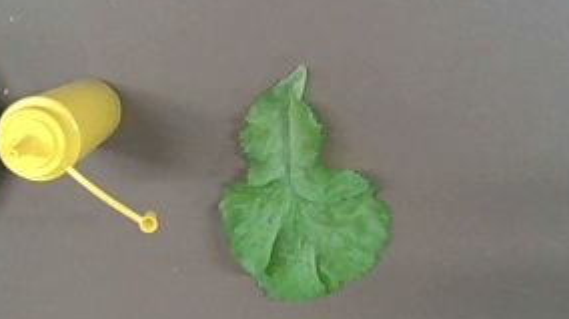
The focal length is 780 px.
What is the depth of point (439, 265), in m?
0.578
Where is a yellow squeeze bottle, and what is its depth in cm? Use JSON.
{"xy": [55, 127], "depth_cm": 41.7}
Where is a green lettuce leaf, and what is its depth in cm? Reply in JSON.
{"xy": [307, 225], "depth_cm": 56.5}
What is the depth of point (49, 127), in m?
0.417
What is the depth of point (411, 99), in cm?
55.7
